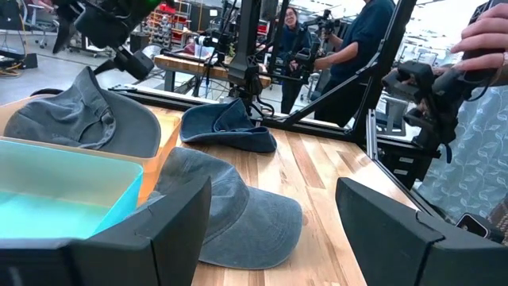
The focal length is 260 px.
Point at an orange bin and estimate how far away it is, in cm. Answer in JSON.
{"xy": [152, 164], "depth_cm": 35.0}
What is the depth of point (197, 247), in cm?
8.8
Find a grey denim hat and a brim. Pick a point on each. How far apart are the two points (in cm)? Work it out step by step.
Grey denim hat: pixel (255, 221), depth: about 31.0 cm
Brim: pixel (255, 245), depth: about 29.9 cm
Offset across the image: about 2.5 cm
Depth offset = 31.0 - 29.9 = 1.1 cm
Distance = sqrt(offset across the image^2 + depth offset^2) = sqrt(2.5^2 + 1.1^2) = 2.7 cm
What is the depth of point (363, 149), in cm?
77.2
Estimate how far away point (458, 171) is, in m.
1.484
